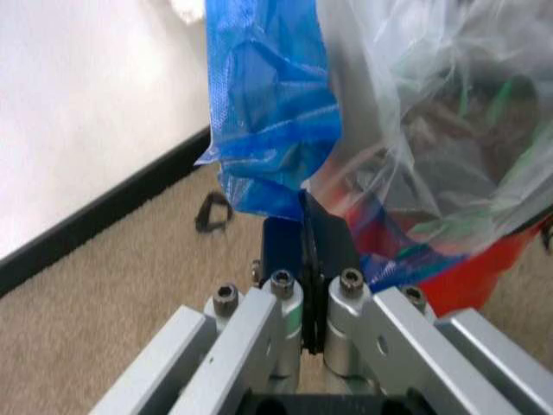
**Estimate how far from the lens the spot at pixel x=117, y=290 is.**
Measured from the camera, the spot at pixel x=117, y=290 is 43.5 cm away.

**Check the photo: how much farther is the spot at pixel x=122, y=172 than the spot at pixel x=348, y=354?**
The camera's distance to the spot at pixel x=122, y=172 is greater than its distance to the spot at pixel x=348, y=354 by 37.2 cm.

**Which one is closer to the lens, the spot at pixel x=186, y=147 or the spot at pixel x=137, y=299, in this image?**
Out of the spot at pixel x=186, y=147 and the spot at pixel x=137, y=299, closest to the camera is the spot at pixel x=137, y=299.

**Find the depth of the spot at pixel x=99, y=258.**
The spot at pixel x=99, y=258 sits 47.2 cm from the camera.

**How far back from the lens is the spot at pixel x=84, y=165?**
The picture puts the spot at pixel x=84, y=165 at a depth of 43.1 cm.

**The spot at pixel x=348, y=354 to the spot at pixel x=99, y=258, how far?**
The distance of the spot at pixel x=348, y=354 from the spot at pixel x=99, y=258 is about 50.2 cm.

